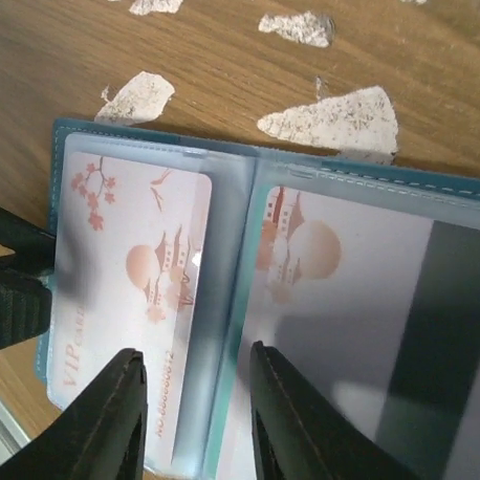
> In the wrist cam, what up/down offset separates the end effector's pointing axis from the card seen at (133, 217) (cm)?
2.3 up
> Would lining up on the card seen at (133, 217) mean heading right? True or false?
false
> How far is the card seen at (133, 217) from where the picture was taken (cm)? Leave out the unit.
11.8
